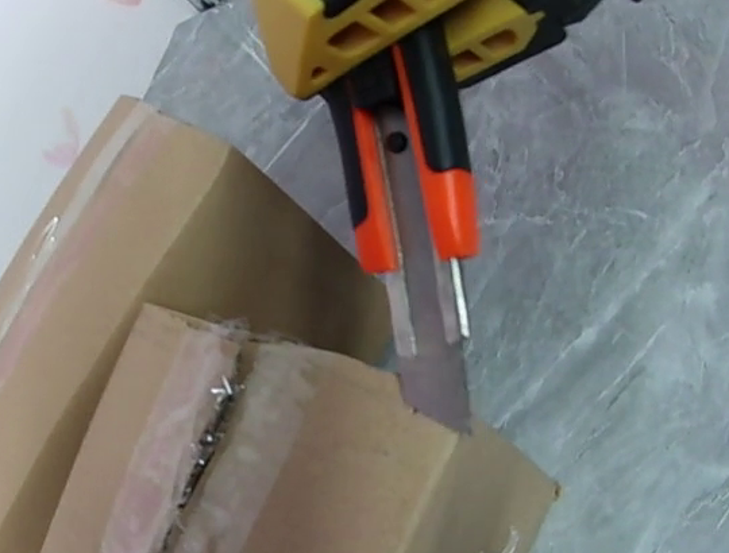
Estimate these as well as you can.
Between the surface at [690, 436] and the taped brown cardboard box at pixel [312, 537], which is further from where the shot was taken?
A. the surface at [690, 436]
B. the taped brown cardboard box at pixel [312, 537]
Answer:
A
Which is closer to the camera if you compare the orange-handled knife at pixel [407, 193] and the surface at [614, 434]?
A. the surface at [614, 434]
B. the orange-handled knife at pixel [407, 193]
Answer:
B
Farther one, the surface at [432, 224] or the surface at [648, 231]?
A. the surface at [648, 231]
B. the surface at [432, 224]
Answer:
A
Report the point-to-point distance between the surface at [614, 434] and the orange-handled knife at pixel [407, 193].
A. 332 mm
B. 192 mm
C. 575 mm
D. 111 mm
Answer:
B
I need to know if the surface at [235, 273] is closer than 100 mm to the camera.
A. Yes
B. No
Answer:
B
Depth of the surface at [428, 301] from the viewer?
A. 131 mm
B. 18 mm
C. 35 mm
D. 68 mm
Answer:
A
